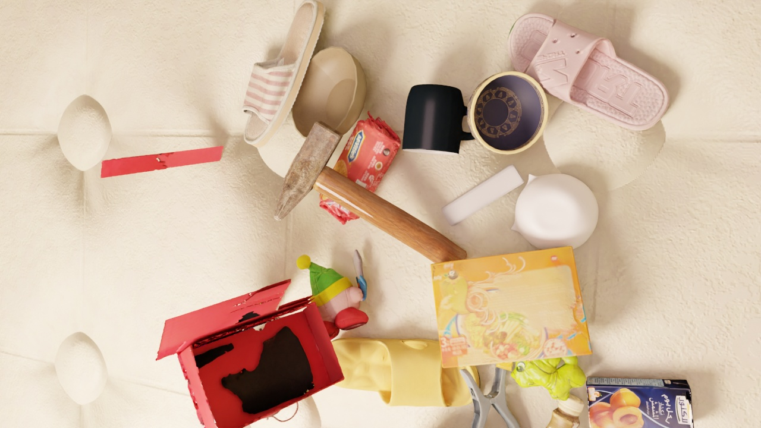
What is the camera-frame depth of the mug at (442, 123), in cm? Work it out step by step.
Edge pixels: (402, 137), (474, 137)
Physical span across the view ≈ 10.7 cm
Apparent span = 474 - 402 = 72 px
Focal length ≈ 550 px
Depth = focal length * physical span / apparent span = 550 * 10.7 / 72 = 81.7 cm
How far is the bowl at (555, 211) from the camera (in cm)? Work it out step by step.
Edge pixels: (514, 210), (599, 211)
Physical span across the view ≈ 11.8 cm
Apparent span = sqrt((599 - 514)^2 + (211 - 210)^2) = 85 px
Depth = focal length * physical span / apparent span = 550 * 11.8 / 85 = 76.4 cm
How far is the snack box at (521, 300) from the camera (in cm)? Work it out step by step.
Edge pixels: (436, 317), (582, 300)
Physical span across the view ≈ 20.5 cm
Apparent span = sqrt((582 - 436)^2 + (317 - 300)^2) = 147 px
Depth = focal length * physical span / apparent span = 550 * 20.5 / 147 = 76.7 cm
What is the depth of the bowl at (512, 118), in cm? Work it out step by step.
Edge pixels: (507, 71), (507, 154)
Physical span across the view ≈ 11.9 cm
Apparent span = 154 - 71 = 83 px
Depth = focal length * physical span / apparent span = 550 * 11.9 / 83 = 78.9 cm
